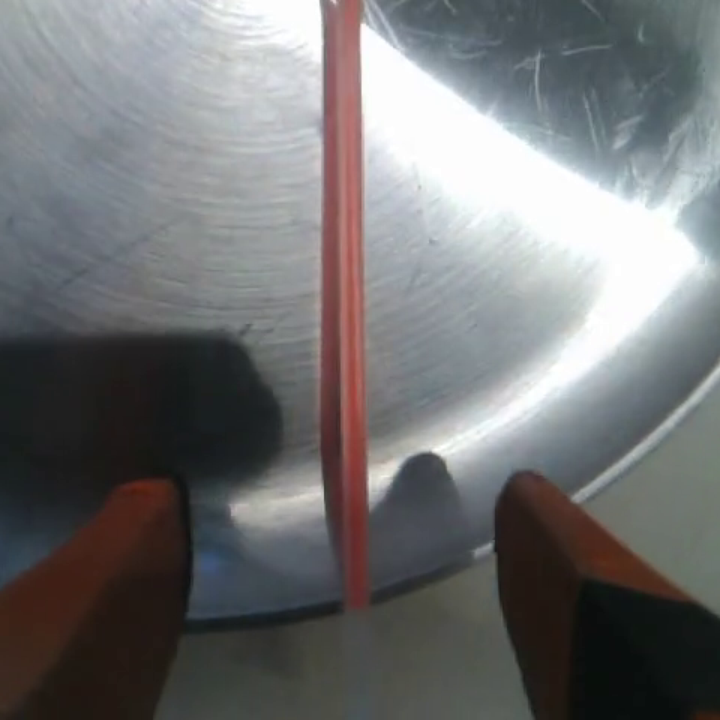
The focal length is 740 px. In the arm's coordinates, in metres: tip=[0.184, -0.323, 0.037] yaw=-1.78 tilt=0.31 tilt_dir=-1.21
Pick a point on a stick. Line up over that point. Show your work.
Stick: at (341, 300)
Where the gripper would land: (309, 452)
Gap right in the picture ≈ 0.006 m
Gap up in the picture ≈ 0.032 m
Picture right, in the arm's axes = (cos(yaw), sin(yaw)) = (cos(-1.78), sin(-1.78)) = (-0.208, -0.978)
Picture up, in the arm's axes = (-sin(yaw), cos(yaw)) = (0.978, -0.208)
Move = gap right × picture right + gap up × picture up = 0.006 × (-0.208, -0.978) + 0.032 × (0.978, -0.208) = (0.030, -0.013) m
Target = tip + move = (0.184, -0.323) + (0.030, -0.013) = (0.214, -0.336) m
Distance to move = √(0.030² + (-0.013)²) = 0.033 m
Lined up before the move (within 0.02 m)? 0.033 ≥ 0.02, so no
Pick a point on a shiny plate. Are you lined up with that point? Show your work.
Shiny plate: at (90, 212)
Where the gripper would land: (309, 452)
Gap right in the picture ≈ -0.039 m
Gap up in the picture ≈ 0.049 m
Picture right, in the arm's axes = (cos(yaw), sin(yaw)) = (cos(-1.78), sin(-1.78)) = (-0.208, -0.978)
Picture up, in the arm's axes = (-sin(yaw), cos(yaw)) = (0.978, -0.208)
Move = gap right × picture right + gap up × picture up = -0.039 × (-0.208, -0.978) + 0.049 × (0.978, -0.208) = (0.056, 0.028) m
Target = tip + move = (0.184, -0.323) + (0.056, 0.028) = (0.240, -0.295) m
Distance to move = √(0.056² + 0.028²) = 0.063 m
Lined up (within 0.02 m)? 0.063 ≥ 0.02, so no
